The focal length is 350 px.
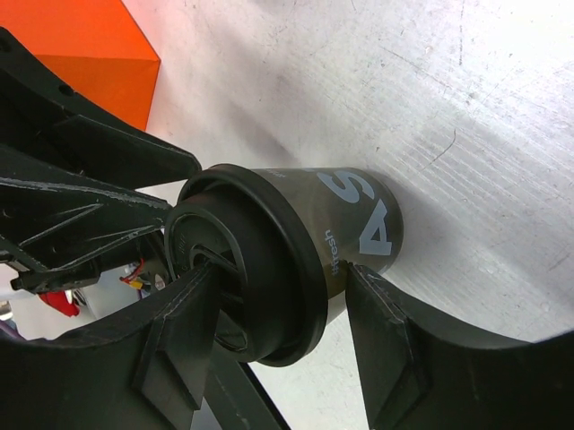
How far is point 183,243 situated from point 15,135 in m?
0.116

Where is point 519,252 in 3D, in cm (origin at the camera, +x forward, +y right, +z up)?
(15.6, 10.5, -1.7)

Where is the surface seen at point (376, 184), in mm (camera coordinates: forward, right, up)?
(188, 49, 15)

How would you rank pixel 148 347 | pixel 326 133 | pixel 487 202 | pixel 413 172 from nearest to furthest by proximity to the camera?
pixel 148 347 < pixel 487 202 < pixel 413 172 < pixel 326 133

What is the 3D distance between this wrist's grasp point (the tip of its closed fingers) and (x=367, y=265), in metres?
0.044

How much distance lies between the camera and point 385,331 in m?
0.094

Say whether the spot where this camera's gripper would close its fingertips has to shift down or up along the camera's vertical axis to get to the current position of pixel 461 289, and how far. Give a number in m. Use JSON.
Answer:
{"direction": "down", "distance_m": 0.020}

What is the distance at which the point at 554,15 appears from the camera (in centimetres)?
13.1

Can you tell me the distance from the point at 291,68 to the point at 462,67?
111 millimetres

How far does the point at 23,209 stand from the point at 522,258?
0.770ft

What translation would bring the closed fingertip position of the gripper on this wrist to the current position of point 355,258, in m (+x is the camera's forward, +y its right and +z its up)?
(0.003, 0.033, -0.001)

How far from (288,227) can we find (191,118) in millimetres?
252

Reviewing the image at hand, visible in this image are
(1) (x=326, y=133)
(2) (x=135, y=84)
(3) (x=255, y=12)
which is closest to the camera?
(1) (x=326, y=133)

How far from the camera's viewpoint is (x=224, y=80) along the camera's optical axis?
28.7cm

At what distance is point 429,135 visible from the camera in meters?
0.175

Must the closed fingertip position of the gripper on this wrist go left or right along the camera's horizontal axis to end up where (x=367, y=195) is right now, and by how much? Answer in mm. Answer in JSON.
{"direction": "right", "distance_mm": 43}

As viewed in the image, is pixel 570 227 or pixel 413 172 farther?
pixel 413 172

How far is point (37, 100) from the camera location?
0.179m

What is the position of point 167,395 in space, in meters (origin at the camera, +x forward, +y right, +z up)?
(0.083, -0.028, -0.043)

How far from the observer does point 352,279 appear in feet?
0.440

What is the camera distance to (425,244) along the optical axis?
18.9cm

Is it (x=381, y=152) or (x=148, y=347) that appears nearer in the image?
(x=148, y=347)

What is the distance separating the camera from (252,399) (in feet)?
1.212

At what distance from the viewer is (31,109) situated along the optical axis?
18.4cm

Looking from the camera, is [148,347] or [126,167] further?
[126,167]

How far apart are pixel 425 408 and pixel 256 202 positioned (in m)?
0.081

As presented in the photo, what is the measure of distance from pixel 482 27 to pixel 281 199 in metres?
0.115
